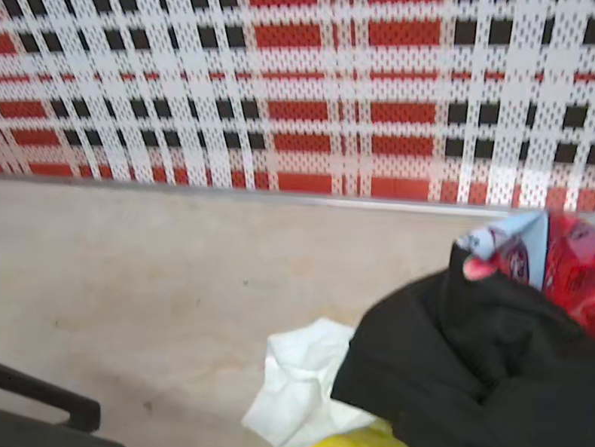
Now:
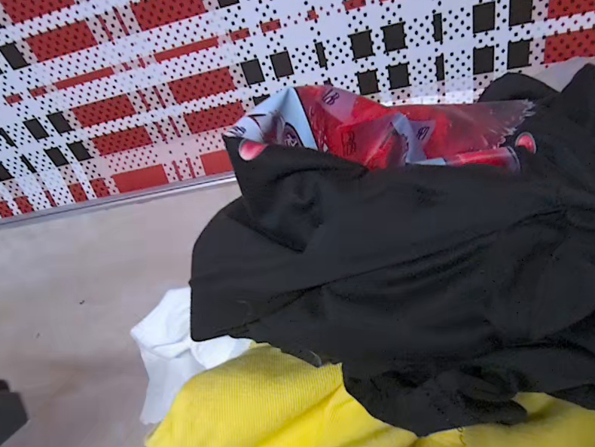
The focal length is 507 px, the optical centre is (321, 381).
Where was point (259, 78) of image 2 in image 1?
[460, 119]
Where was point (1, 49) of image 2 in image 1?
[227, 27]
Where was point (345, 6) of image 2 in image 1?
[575, 76]
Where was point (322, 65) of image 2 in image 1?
[528, 124]
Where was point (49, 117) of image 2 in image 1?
[242, 101]
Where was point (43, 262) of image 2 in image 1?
[203, 234]
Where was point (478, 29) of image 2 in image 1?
out of view
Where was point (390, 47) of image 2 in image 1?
out of view
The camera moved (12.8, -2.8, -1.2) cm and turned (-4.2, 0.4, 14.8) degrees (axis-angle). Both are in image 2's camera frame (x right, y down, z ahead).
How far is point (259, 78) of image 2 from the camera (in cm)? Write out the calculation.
Same point in image 1: (460, 119)
Lens distortion: small, but non-square pixels can throw off triangulation
Depth by eye ≈ 50.5 cm
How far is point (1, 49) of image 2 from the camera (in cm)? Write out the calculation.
Same point in image 1: (227, 27)
Lens distortion: small, but non-square pixels can throw off triangulation
Depth by eye ≈ 49.2 cm
